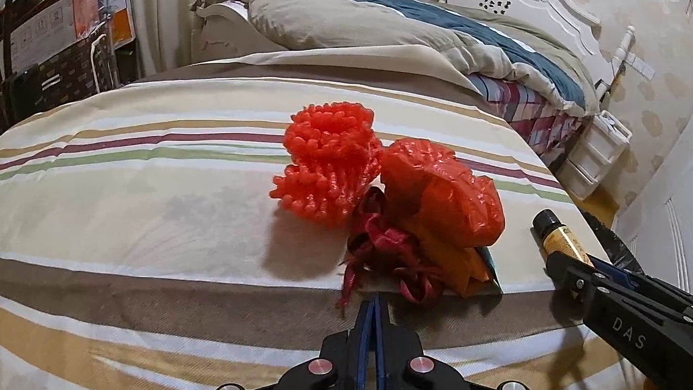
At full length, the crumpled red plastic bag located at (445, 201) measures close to 2.5 in.
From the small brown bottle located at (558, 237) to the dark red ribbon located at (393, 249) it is 4.9 in.
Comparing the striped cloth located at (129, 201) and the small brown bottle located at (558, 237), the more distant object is the small brown bottle.
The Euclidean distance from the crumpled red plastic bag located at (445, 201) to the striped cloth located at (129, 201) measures 7.1 in.
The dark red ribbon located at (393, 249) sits 5.2 in from the camera.
